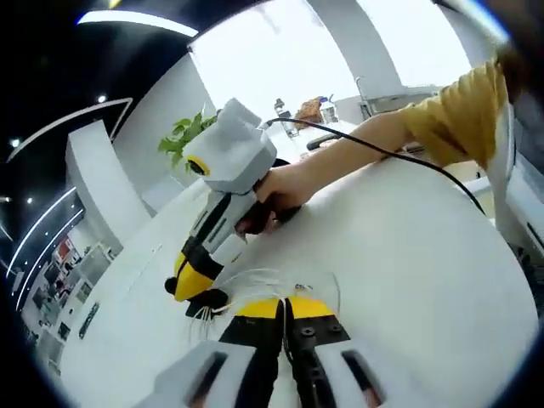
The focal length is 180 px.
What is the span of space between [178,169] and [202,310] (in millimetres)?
2881

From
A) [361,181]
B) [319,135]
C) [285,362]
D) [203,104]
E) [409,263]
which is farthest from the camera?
[203,104]

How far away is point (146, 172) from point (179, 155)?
9.230 feet

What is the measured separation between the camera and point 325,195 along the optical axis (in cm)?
26.0

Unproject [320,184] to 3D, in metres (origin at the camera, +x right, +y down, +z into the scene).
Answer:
(0.052, -0.040, 0.231)

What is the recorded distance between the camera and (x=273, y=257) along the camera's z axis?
19.1 cm

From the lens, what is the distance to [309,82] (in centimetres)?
166.0

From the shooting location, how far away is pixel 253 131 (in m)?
0.14

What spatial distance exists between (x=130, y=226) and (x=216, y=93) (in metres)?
2.17

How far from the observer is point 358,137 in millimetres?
243

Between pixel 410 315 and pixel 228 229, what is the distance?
0.16 metres

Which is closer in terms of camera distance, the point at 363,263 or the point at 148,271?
the point at 363,263

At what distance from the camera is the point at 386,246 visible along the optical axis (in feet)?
0.45

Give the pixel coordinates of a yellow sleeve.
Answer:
[450, 110]

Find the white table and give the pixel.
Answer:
[408, 254]

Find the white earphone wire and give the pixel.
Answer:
(282, 309)

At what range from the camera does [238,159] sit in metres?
0.14

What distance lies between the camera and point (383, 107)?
59.97 inches

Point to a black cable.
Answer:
(399,155)

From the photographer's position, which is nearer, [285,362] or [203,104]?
[285,362]

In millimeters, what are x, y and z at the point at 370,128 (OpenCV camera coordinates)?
(145, -140, 240)

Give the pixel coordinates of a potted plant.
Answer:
[181, 136]
